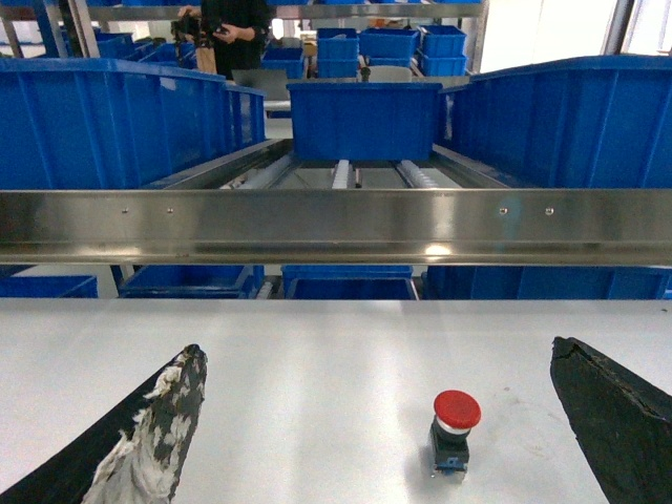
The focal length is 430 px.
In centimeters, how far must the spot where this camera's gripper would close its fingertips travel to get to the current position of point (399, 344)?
43.9

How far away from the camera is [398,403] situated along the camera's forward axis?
0.445m

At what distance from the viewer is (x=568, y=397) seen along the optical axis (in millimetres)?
96

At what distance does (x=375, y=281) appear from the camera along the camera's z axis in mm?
1212

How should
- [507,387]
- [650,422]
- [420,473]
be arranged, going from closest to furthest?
[650,422]
[420,473]
[507,387]

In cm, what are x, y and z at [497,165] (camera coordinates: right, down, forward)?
(27.9, -17.8, 78.0)

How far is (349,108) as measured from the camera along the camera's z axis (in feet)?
3.086

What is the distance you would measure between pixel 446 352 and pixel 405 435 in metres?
0.136

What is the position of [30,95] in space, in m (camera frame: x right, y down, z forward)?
(-0.360, -0.192, 0.486)

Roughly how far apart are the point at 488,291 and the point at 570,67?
0.492 meters

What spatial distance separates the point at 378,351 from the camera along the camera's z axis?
51.6cm

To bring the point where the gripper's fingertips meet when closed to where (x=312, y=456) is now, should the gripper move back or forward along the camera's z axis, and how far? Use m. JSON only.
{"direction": "forward", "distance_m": 0.290}

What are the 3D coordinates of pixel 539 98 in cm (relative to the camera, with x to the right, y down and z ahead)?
(27.2, -23.1, 59.4)

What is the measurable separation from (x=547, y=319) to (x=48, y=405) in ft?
1.983

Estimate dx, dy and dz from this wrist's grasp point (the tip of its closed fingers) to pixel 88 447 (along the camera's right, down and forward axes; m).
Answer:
(-0.049, 0.006, -0.035)

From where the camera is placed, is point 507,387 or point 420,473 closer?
point 420,473

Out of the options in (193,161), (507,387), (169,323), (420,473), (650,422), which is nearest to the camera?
(650,422)

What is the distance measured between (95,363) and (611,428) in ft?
1.818

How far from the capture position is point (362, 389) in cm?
46.4

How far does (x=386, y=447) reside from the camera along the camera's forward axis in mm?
398

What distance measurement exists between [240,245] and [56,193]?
22.8 centimetres

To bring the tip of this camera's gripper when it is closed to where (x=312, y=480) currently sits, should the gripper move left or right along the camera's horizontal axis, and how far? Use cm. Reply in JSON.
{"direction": "left", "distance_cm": 3.7}

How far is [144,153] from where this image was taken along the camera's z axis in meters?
0.570

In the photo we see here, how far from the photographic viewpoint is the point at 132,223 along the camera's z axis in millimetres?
526

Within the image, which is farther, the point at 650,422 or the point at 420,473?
the point at 420,473

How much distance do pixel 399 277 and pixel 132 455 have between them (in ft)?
3.805

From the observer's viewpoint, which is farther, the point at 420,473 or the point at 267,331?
the point at 267,331
